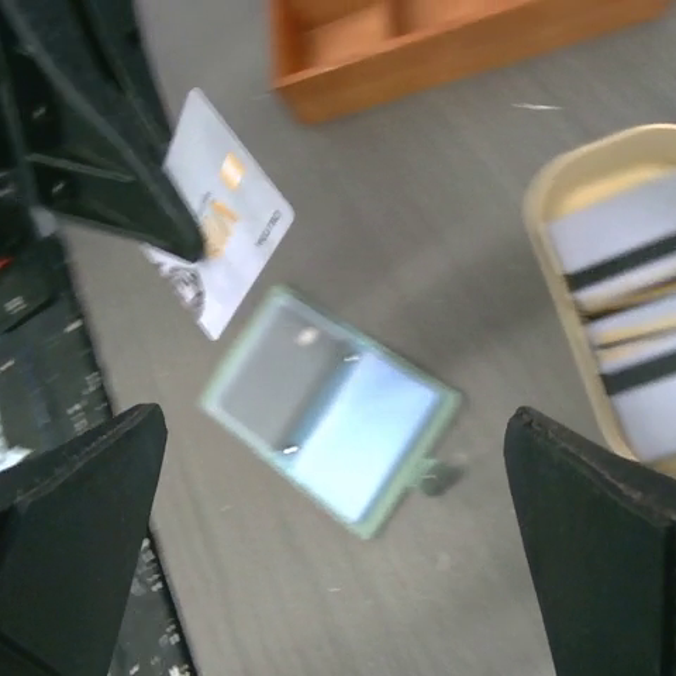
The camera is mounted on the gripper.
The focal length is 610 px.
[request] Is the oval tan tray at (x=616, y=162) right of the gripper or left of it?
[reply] right
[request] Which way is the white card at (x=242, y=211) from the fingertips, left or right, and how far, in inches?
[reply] left by 1.2 in
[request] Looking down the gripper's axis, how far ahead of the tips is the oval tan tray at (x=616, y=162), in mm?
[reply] 220 mm
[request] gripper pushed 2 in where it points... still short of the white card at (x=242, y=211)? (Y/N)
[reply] Y
